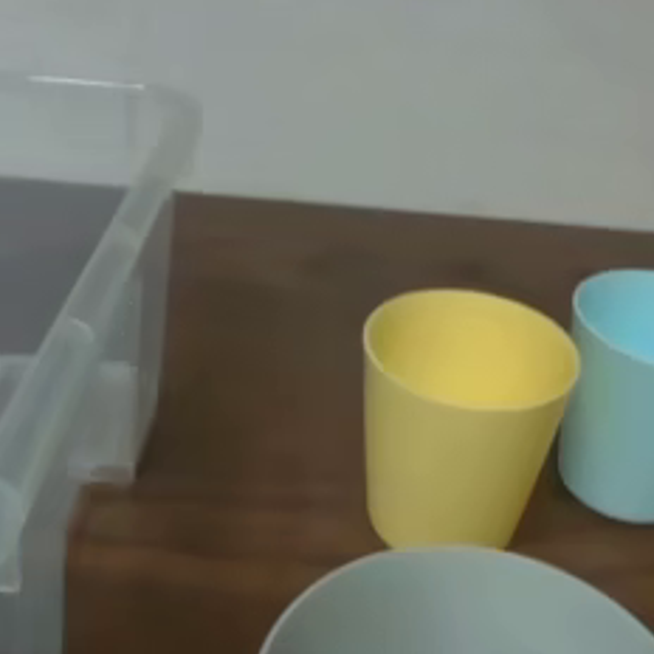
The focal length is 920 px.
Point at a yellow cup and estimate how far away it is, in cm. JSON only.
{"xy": [469, 353], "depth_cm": 35.0}
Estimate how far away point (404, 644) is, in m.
0.29
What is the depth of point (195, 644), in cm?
29.8
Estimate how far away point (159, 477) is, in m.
0.36
